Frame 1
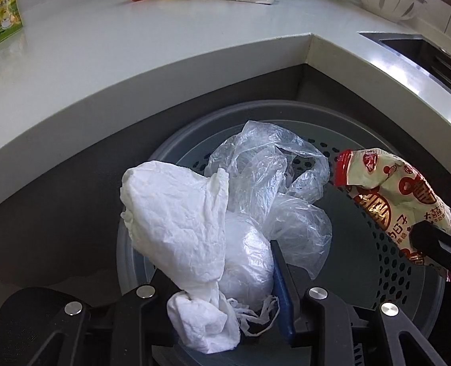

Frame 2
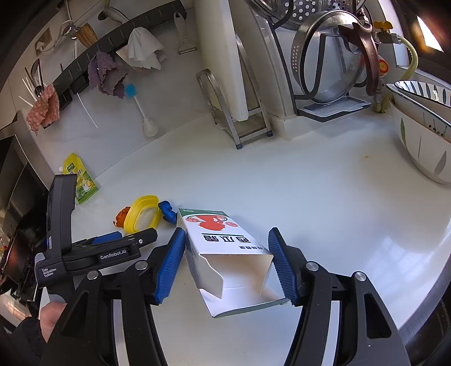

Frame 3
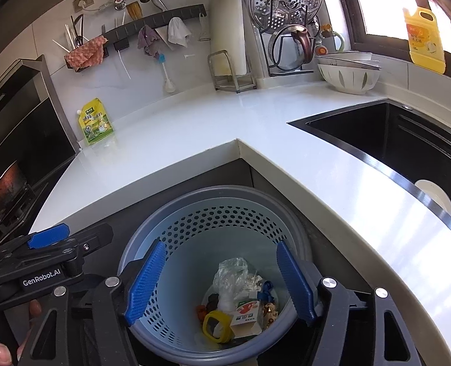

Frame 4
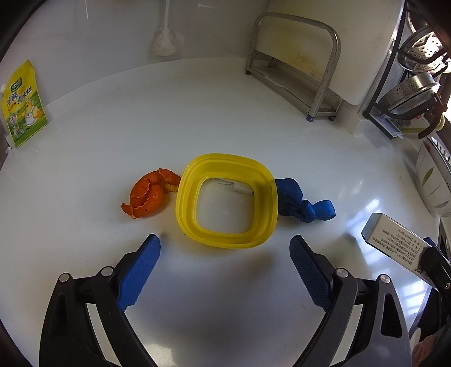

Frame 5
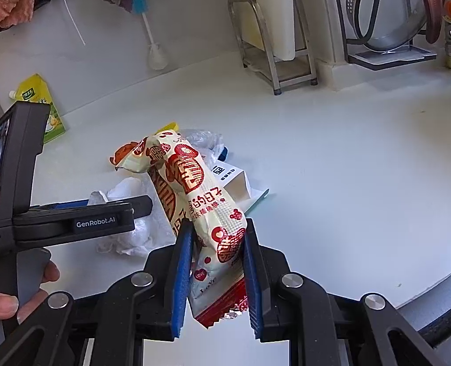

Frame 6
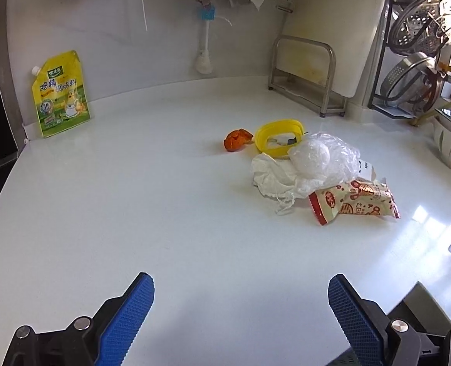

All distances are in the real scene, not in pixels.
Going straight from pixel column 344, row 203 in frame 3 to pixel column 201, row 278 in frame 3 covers 37.0 cm.
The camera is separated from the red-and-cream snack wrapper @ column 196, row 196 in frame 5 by 11.3 cm.
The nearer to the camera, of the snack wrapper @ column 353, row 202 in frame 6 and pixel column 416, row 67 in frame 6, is the snack wrapper @ column 353, row 202 in frame 6.
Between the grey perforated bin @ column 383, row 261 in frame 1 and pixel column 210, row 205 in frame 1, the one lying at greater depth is the grey perforated bin @ column 383, row 261 in frame 1.
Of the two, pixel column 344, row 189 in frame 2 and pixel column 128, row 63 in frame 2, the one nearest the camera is pixel column 344, row 189 in frame 2.
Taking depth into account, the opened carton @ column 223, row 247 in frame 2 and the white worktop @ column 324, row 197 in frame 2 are 15.0 cm apart.
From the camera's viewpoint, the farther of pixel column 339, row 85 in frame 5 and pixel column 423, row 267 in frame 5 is pixel column 339, row 85 in frame 5.
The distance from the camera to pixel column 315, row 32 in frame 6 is 44.1 cm.
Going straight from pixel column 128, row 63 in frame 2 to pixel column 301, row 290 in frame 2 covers 54.7 cm.
